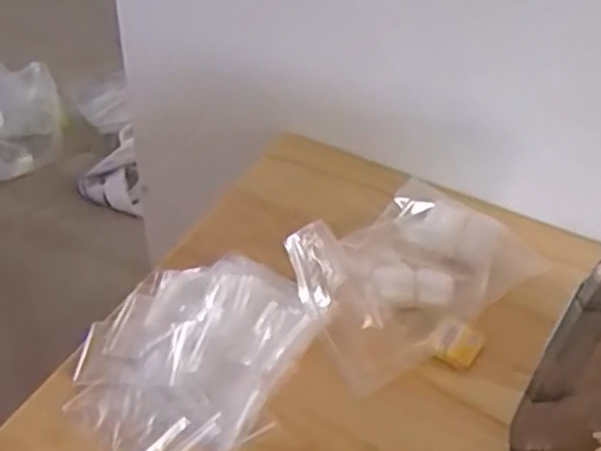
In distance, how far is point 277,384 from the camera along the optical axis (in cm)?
66.8

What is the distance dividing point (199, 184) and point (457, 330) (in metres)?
0.73

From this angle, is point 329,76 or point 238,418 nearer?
point 238,418

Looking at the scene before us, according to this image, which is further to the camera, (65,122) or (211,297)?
(65,122)

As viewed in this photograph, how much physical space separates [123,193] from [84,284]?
23.5cm

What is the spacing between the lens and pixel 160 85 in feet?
3.99

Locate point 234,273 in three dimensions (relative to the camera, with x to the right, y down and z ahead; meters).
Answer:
(-0.065, 0.048, 0.746)

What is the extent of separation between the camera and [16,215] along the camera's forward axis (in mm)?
1703

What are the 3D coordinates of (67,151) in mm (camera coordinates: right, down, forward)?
(-557, -176, 1788)

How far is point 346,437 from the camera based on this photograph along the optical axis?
0.64 metres

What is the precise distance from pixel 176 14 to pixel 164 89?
131 millimetres

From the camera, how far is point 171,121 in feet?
4.12

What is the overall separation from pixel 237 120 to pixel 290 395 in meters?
0.67

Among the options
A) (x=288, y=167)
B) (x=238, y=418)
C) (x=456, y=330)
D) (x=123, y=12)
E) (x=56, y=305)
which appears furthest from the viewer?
(x=56, y=305)

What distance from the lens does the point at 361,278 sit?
0.72 m

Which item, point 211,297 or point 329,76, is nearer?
point 211,297

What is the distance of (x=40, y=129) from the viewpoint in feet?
6.14

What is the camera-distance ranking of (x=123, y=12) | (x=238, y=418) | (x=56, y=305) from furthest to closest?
(x=56, y=305)
(x=123, y=12)
(x=238, y=418)

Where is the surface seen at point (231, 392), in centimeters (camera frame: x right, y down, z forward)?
(-5.9, 14.5, 64.7)

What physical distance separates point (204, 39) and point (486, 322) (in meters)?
0.67

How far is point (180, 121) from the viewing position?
125.5 centimetres

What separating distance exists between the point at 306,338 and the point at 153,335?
0.473 ft

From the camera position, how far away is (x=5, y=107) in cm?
176.5
